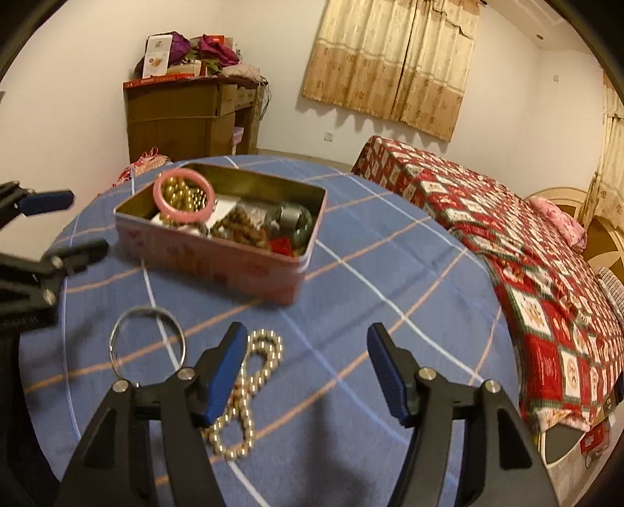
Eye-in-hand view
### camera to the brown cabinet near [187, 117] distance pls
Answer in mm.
938 millimetres

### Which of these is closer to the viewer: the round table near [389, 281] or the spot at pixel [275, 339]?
the spot at pixel [275, 339]

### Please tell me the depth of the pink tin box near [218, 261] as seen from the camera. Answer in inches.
7.1 inches

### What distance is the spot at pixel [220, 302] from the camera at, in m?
0.186 metres

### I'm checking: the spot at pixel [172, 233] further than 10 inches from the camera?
no

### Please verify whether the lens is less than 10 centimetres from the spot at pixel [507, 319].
no

